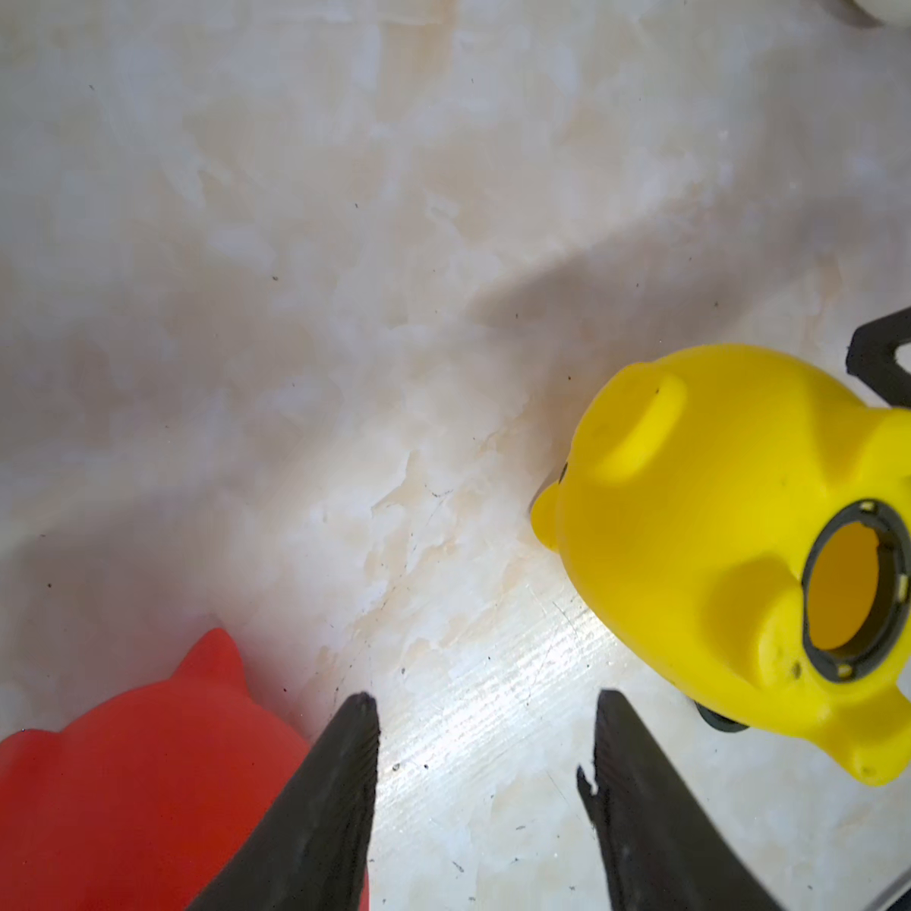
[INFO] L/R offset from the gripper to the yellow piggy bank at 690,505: right 5 centimeters
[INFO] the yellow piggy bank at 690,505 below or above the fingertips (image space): above
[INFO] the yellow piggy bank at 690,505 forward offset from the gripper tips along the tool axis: 4 centimeters
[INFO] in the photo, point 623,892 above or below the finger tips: below
